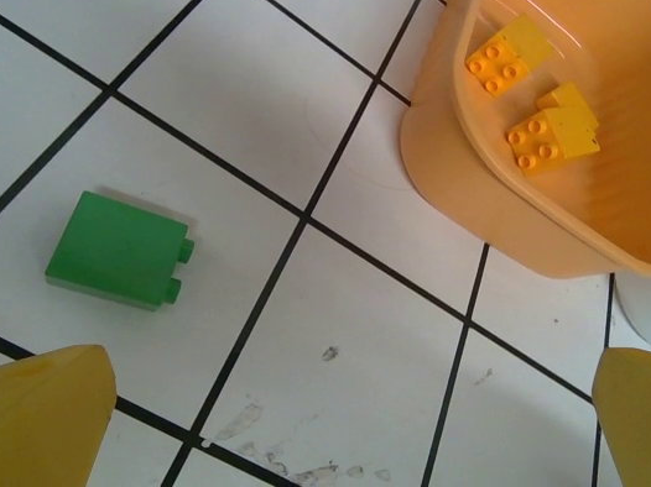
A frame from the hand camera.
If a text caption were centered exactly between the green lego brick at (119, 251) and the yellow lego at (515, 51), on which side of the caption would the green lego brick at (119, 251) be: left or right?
Left.
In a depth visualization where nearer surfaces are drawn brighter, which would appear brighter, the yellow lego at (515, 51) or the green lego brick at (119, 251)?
The green lego brick.
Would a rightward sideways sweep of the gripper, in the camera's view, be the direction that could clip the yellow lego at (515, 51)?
Yes.
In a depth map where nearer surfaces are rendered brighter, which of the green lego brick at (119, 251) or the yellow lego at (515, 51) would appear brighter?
The green lego brick.
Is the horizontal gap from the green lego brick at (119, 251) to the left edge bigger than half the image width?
No.
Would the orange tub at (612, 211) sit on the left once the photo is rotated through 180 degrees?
Yes.
